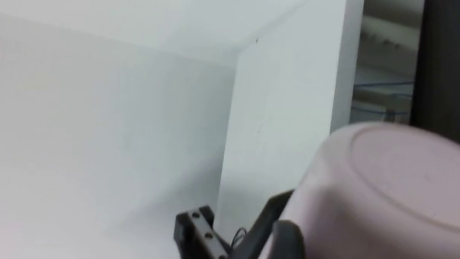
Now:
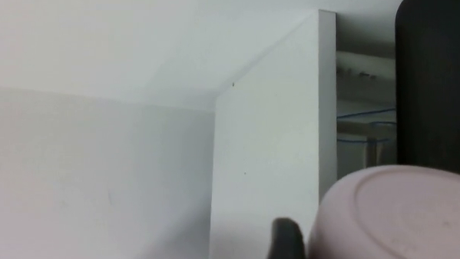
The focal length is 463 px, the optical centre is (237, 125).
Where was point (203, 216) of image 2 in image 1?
[215, 169]
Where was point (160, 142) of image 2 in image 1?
[179, 93]
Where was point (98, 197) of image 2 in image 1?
[117, 140]
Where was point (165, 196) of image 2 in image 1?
[180, 146]
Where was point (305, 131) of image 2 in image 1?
[321, 94]
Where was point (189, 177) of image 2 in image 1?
[205, 130]
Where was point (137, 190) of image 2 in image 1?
[154, 137]
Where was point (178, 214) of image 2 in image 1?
[191, 164]
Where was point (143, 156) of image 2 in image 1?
[163, 105]
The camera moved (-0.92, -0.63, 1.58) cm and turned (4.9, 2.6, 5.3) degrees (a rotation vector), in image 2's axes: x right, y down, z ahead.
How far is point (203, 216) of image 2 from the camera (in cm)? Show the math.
Same point in image 1: (215, 169)
Lens distortion: small
Corrected for the turn = (215, 169) rotated by (-4.9, -2.6, -5.3) degrees = (200, 212)
Shift in y = 212 - 216 = -4 px, too small to triangulate
Depth: about 108.4 cm
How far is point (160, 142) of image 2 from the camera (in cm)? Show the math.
Same point in image 1: (179, 93)
Lens distortion: small
Corrected for the turn = (179, 93) rotated by (-4.9, -2.6, -5.3) degrees = (157, 139)
Shift in x = 157 - 160 = -3 px, too small to triangulate
Depth: about 106.8 cm
